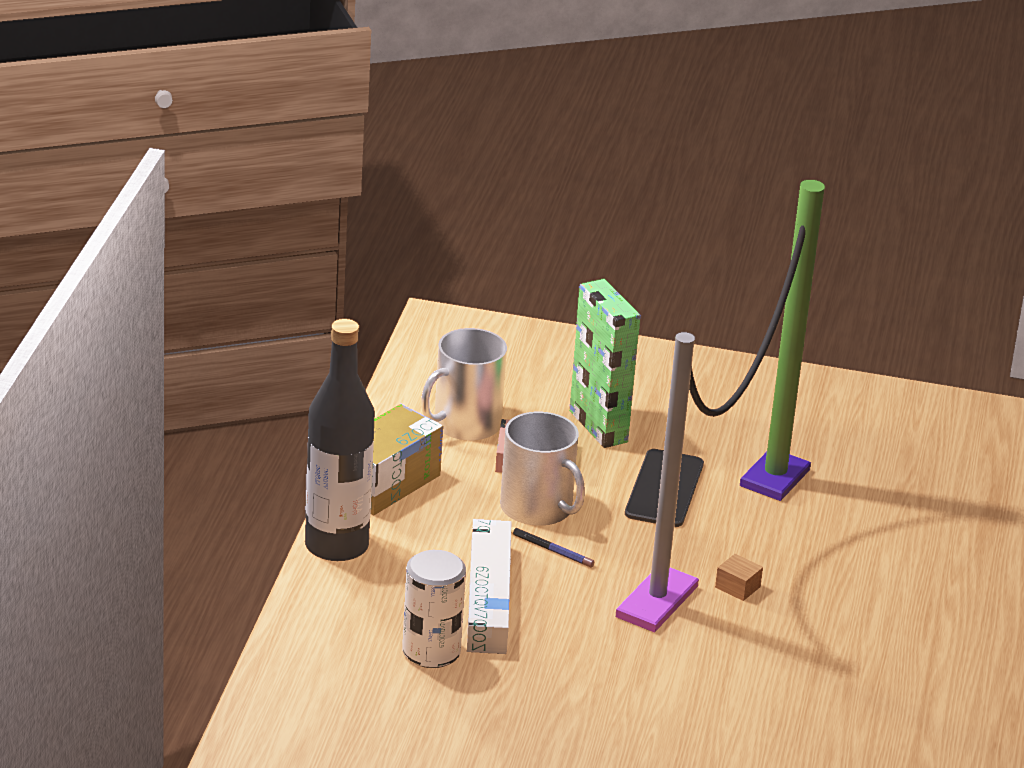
Between the point at 219,602 and the point at 660,501, what's closest to the camera?
point at 660,501

Okay, the point at 146,547 versus the pencil @ 552,547: which one's closer to the camera?
pencil @ 552,547

Say how much deeper the point at 395,59 sits than the point at 530,541. In metres, please.
2.98

Between the point at 660,501 and the box @ 604,363, how far is it, in metres?
0.34

What distance separates the point at 146,547 from the pencil @ 552,547, in metres?
0.90

From where this photo was taken, how far away is the mug @ 468,384, in metres?
3.91

